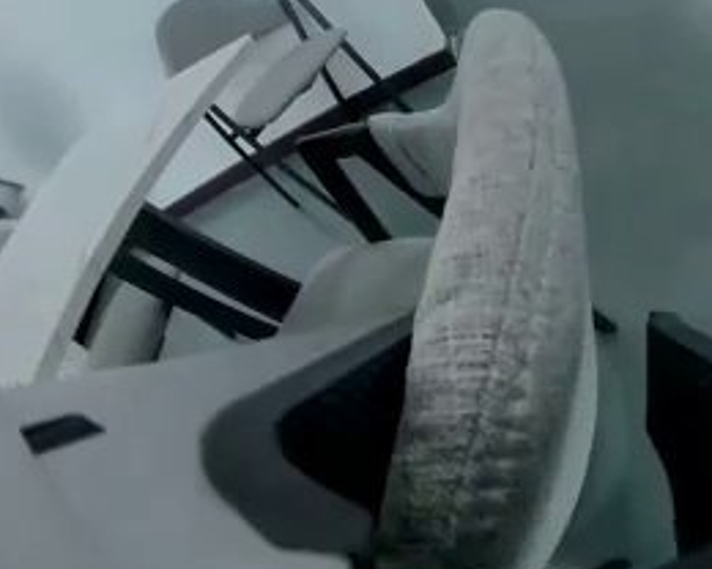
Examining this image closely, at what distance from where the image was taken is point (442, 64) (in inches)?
61.87

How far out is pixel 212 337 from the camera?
1812 millimetres

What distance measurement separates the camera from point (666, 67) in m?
0.838

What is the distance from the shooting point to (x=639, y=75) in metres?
0.893

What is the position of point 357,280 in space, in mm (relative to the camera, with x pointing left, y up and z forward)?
(-2, 5, 600)

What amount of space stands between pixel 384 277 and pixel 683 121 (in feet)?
2.840

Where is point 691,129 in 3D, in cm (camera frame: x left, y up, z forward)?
(-80.5, 33.3, 73.1)

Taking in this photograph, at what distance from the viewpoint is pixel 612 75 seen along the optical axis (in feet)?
3.159

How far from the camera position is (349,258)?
25.07 inches

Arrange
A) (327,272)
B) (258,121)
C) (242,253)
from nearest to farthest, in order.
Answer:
(327,272) → (258,121) → (242,253)

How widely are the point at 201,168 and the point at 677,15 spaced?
7.637ft

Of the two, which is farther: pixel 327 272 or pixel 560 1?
pixel 560 1

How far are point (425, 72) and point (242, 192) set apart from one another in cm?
111.6

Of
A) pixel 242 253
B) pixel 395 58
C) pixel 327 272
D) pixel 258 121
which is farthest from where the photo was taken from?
pixel 242 253

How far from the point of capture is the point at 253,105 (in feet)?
4.296

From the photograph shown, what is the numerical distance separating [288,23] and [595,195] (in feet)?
4.240

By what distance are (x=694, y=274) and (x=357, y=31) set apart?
1.471 metres

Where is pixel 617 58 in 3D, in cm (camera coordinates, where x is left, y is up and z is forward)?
(-79.0, 68.4, 97.3)

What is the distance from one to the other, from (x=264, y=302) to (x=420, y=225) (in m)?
0.692

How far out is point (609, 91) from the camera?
95.1 centimetres

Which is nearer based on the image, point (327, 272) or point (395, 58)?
point (327, 272)

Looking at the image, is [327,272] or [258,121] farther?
[258,121]

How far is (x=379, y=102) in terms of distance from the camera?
69.39 inches
